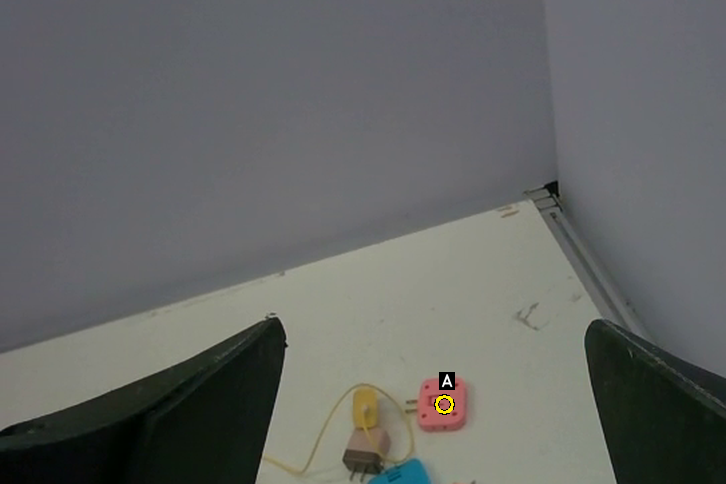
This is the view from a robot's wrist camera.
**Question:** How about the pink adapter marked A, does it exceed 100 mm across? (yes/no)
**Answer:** no

